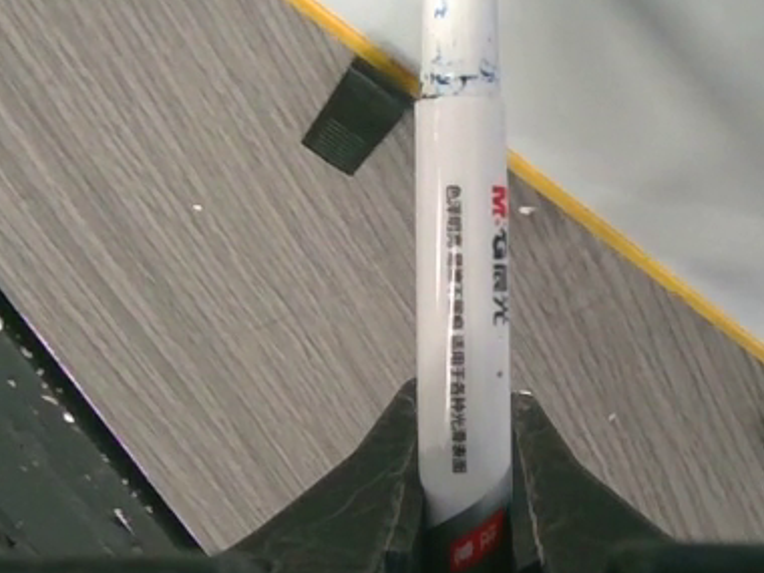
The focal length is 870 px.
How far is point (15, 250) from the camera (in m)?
0.213
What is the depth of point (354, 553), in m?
0.080
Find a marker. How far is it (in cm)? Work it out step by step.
Pixel: (459, 151)
Endpoints: (416, 294), (508, 293)
Size in the image = sqrt((508 - 416)**2 + (294 - 293)**2) = 92 px
Real size ~ 1.0 cm
Depth = focal length * real size / size in the image = 870 * 1.0 / 92 = 9.5 cm
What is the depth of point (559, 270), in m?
0.211
